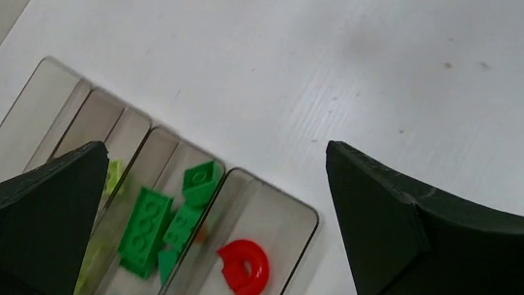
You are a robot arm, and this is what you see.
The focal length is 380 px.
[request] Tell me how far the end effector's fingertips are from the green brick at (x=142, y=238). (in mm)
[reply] 225 mm
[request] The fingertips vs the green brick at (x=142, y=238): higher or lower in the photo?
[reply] higher
